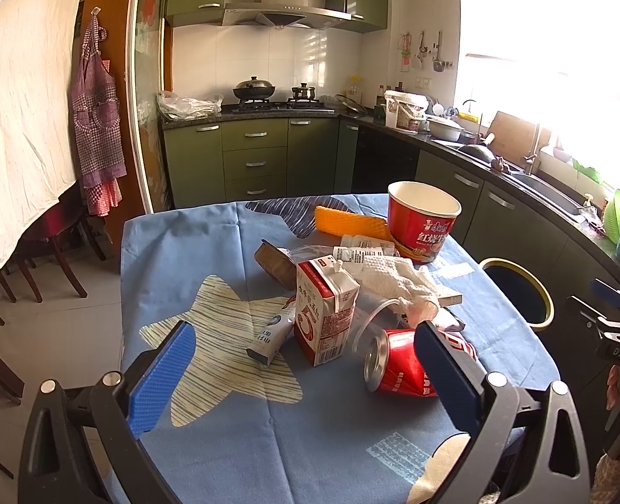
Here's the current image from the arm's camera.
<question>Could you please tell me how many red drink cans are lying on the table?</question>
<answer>One</answer>
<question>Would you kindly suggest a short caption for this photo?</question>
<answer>Cluttered table in a sunny kitchen</answer>
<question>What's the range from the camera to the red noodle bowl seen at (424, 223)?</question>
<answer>0.384 m</answer>
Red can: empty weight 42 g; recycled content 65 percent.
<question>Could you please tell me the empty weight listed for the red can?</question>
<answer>42 g</answer>
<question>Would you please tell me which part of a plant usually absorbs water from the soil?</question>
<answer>The roots</answer>
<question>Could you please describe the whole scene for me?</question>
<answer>A table with a blue, star-patterned cloth stands in a kitchen, with empty-looking packaging such as a carton, a can and a paper tub piled on it. Behind it are green cabinets, a stove with cookware and a sink by a bright window. Two dark gripper fingers with blue pads reach in from the bottom of the view.</answer>
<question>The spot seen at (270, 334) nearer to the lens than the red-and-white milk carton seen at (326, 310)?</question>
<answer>no</answer>
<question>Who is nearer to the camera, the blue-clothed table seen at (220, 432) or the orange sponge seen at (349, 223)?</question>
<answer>the blue-clothed table</answer>
